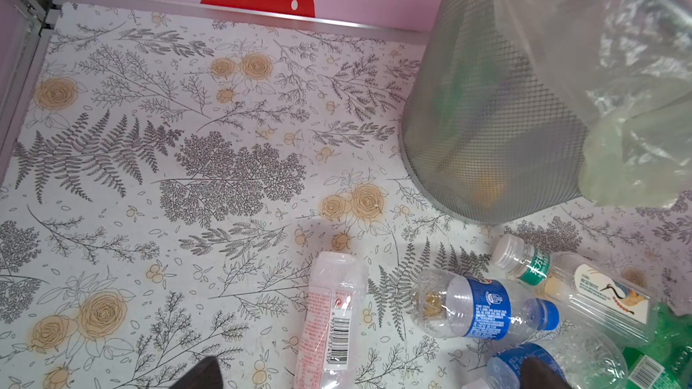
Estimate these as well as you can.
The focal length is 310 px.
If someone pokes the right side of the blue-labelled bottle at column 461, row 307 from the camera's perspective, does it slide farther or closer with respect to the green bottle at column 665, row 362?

farther

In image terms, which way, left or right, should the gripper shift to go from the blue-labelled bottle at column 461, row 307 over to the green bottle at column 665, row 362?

right

